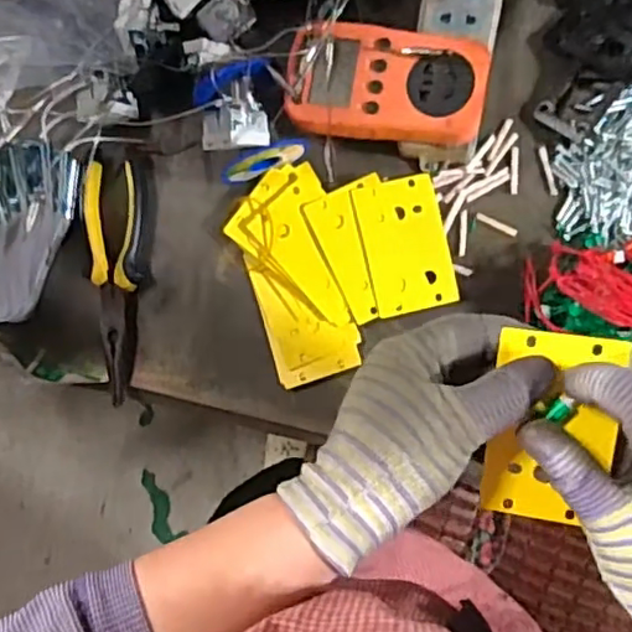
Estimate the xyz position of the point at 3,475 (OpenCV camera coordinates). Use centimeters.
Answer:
(-62.7, 31.9, 138.3)

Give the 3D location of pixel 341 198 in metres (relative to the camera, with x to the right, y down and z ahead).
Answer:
(0.018, -0.084, 0.518)

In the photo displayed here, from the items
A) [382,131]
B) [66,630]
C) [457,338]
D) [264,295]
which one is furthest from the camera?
[264,295]

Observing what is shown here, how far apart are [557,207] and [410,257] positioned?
10.8 centimetres

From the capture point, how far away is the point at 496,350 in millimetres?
356

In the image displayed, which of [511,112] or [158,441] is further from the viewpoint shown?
[158,441]

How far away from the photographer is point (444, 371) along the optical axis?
0.346m

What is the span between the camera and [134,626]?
1.001 feet

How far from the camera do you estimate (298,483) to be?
333 millimetres

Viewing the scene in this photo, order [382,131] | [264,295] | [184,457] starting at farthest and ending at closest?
[184,457]
[264,295]
[382,131]

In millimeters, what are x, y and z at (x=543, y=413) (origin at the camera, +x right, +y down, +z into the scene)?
(111, 48, 348)

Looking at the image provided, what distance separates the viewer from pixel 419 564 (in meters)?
0.687

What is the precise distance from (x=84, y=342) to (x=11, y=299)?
6.5 centimetres

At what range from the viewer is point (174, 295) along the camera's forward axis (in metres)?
0.547

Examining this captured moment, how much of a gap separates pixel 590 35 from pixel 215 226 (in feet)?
0.966

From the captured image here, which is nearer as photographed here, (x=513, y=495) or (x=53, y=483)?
(x=513, y=495)

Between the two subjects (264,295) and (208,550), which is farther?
(264,295)

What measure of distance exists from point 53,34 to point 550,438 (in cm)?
42.2

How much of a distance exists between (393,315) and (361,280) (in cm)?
3.4

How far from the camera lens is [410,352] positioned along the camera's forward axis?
0.345m

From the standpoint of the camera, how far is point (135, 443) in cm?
132.9

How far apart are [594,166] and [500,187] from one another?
63 mm

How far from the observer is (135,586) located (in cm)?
31.4
